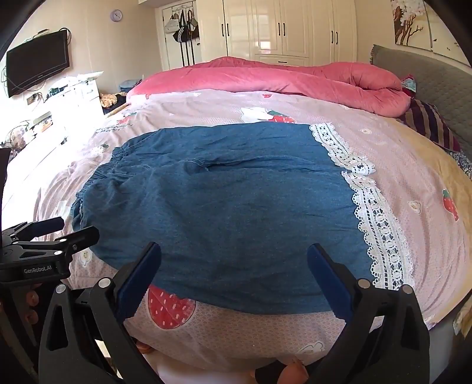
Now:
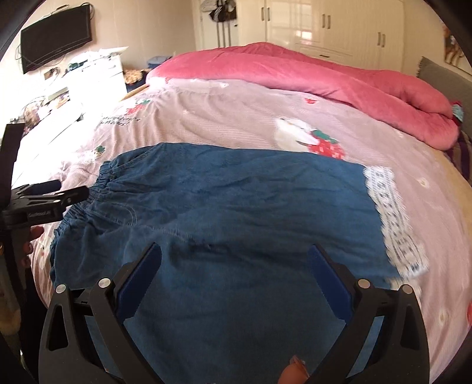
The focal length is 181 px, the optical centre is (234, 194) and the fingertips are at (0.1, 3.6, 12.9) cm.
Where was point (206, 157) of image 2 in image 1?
[195, 133]
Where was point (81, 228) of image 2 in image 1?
[105, 183]
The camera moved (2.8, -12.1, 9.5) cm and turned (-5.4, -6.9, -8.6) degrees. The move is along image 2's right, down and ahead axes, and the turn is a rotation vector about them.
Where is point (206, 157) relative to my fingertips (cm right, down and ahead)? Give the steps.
Match in image 1: (195, 133)
Lens distortion: too large to triangulate
Depth by eye ≈ 27.3 cm
Right of the camera = (x - centre x) · depth / focal length = (206 - 234) · 27.3 / 181 = -4.2 cm
Down from the camera = (y - centre y) · depth / focal length = (157 - 194) · 27.3 / 181 = -5.6 cm
From the fingertips = (right, down, depth) - fingertips = (-4.2, -5.6, 27.3) - (0.1, 3.6, 12.9) = (-4.3, -9.2, 14.4) cm
Would closing now pinch that exact spot? no
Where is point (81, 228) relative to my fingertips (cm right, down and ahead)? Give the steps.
Match in image 1: (105, 183)
Lens distortion: too large to triangulate
Depth by eye ≈ 17.8 cm
Right of the camera ≈ -20.9 cm
Down from the camera ≈ 4.6 cm
From the fingertips = (right, down, depth) - fingertips = (-20.9, 4.6, 17.8) - (0.1, 3.6, 12.9) = (-21.0, 1.0, 4.9) cm
Would closing now pinch that exact spot? no
